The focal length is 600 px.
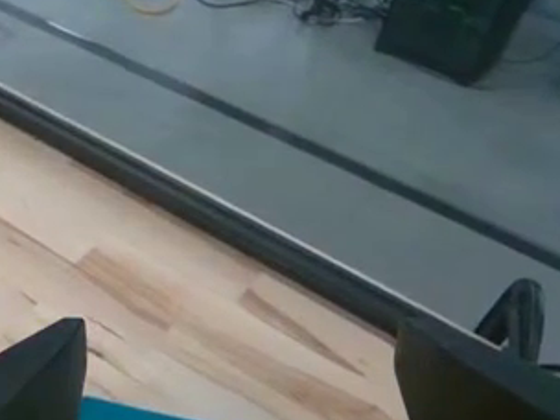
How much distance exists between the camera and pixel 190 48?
2.50 meters

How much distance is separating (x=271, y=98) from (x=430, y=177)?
0.66 metres

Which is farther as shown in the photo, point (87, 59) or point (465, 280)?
point (87, 59)

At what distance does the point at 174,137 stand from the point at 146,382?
1.72 m

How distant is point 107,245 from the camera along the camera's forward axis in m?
0.46

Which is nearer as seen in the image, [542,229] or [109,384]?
[109,384]

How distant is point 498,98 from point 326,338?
250.4 centimetres

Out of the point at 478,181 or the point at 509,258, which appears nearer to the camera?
the point at 509,258

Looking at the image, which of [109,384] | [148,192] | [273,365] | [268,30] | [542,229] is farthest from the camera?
[268,30]

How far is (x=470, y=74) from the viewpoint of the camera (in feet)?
8.99

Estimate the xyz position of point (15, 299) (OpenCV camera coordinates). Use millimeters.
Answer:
(-188, 63, 401)

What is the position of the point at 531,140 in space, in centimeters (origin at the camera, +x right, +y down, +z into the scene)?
(96.3, -26.5, 251.1)

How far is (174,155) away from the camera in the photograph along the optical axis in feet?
6.41

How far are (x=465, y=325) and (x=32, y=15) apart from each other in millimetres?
2066

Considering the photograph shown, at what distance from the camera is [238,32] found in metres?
2.69

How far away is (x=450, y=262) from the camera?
1865mm

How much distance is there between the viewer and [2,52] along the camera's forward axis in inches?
86.88

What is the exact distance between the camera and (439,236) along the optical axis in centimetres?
194.3

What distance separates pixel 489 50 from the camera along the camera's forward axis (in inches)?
106.46

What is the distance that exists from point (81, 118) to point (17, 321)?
171.8 centimetres

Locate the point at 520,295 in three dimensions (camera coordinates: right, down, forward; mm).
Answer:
(175, 64, 471)

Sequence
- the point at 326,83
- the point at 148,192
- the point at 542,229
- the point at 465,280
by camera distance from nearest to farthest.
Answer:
the point at 148,192 < the point at 465,280 < the point at 542,229 < the point at 326,83
